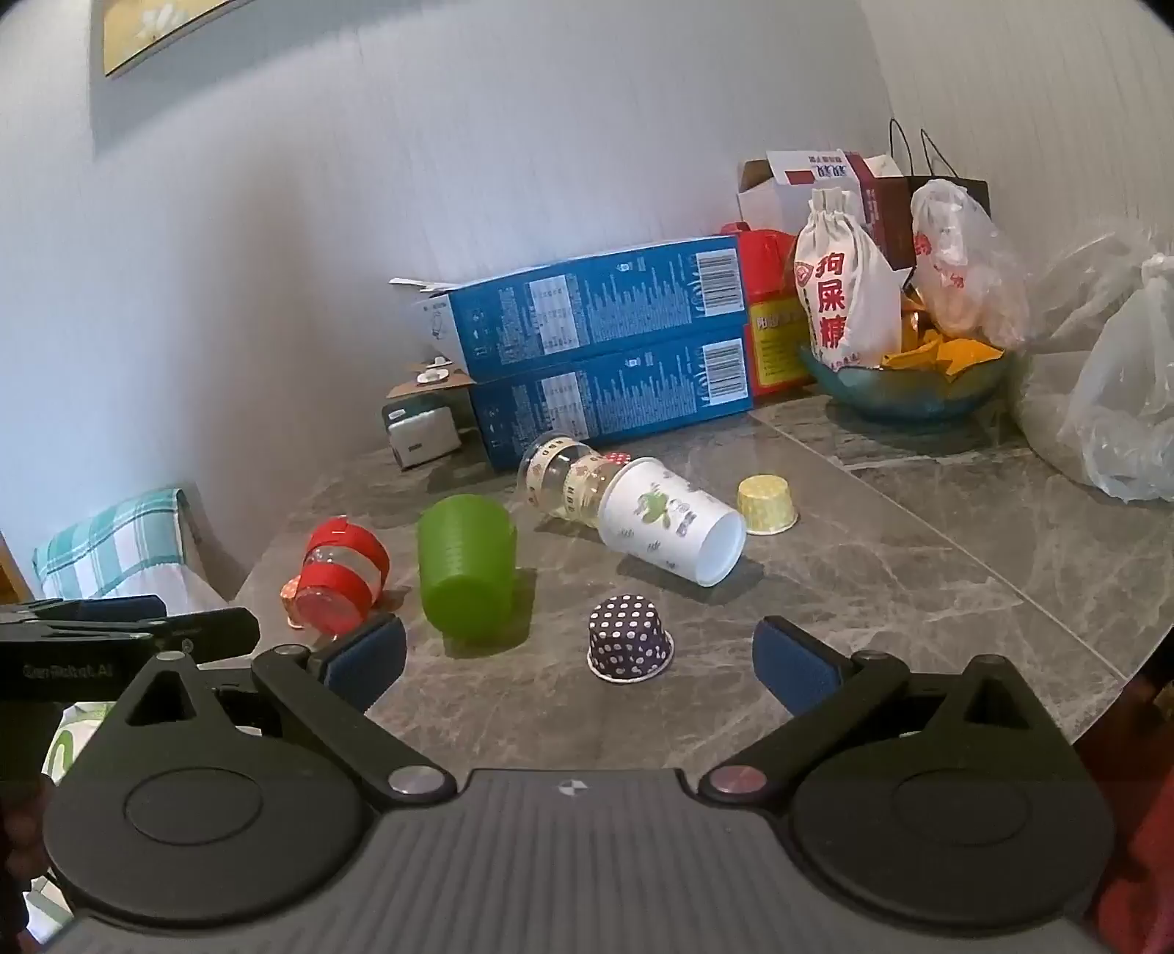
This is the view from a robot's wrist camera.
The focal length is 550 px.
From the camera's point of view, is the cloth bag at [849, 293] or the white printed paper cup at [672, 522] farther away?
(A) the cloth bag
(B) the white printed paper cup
(A) the cloth bag

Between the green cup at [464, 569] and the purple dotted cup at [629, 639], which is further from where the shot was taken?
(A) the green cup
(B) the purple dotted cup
(A) the green cup

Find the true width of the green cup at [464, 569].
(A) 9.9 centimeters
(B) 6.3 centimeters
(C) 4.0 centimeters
(B) 6.3 centimeters

